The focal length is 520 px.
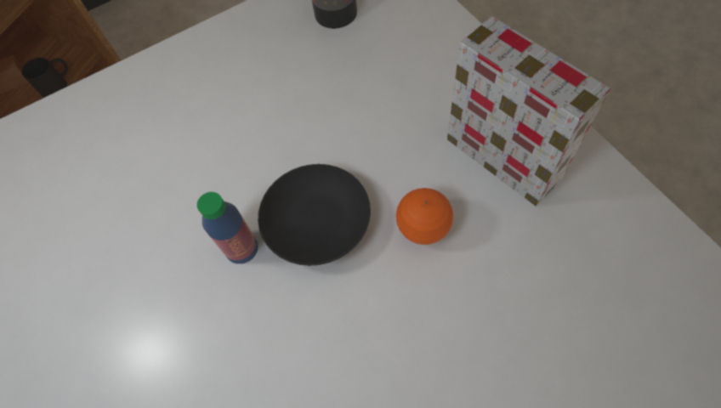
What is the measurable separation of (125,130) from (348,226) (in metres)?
0.40

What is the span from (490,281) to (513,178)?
0.485 feet

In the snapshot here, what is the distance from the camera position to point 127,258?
73.4 centimetres

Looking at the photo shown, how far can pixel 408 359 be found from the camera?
64.4 cm

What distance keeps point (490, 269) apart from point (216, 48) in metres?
0.59

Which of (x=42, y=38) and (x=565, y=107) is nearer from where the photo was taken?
(x=565, y=107)

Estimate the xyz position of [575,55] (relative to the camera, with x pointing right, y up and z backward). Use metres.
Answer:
(0.794, 0.548, -1.937)

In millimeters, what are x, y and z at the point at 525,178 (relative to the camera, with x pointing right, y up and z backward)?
(220, 34, -696)

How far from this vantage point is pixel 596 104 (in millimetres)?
565

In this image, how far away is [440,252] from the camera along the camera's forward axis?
70.5 centimetres

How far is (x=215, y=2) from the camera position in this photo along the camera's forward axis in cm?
220.5

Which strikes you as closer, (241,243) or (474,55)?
(474,55)

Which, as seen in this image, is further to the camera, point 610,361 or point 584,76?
point 610,361

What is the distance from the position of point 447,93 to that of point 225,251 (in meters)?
0.42

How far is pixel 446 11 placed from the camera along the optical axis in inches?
35.74

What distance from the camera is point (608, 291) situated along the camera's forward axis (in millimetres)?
665

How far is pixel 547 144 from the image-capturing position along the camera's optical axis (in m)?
0.62
